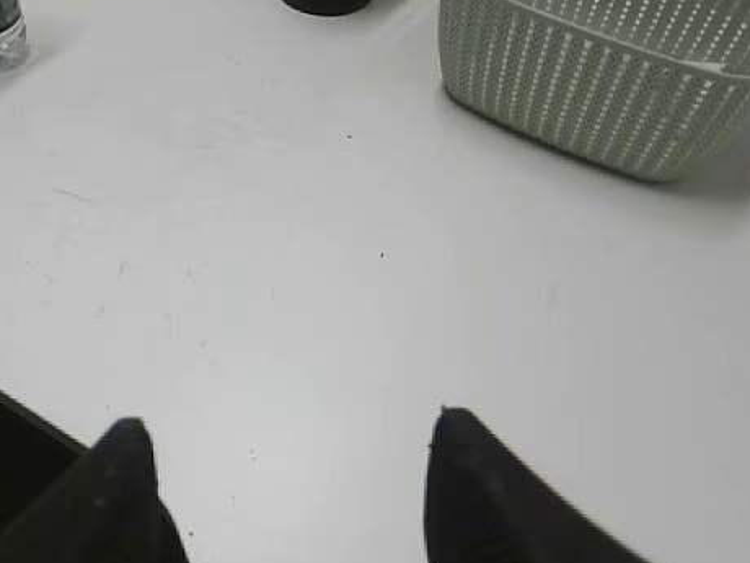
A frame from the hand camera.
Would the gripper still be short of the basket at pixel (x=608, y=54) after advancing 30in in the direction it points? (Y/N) N
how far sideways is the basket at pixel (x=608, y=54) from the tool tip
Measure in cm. right 17.6cm
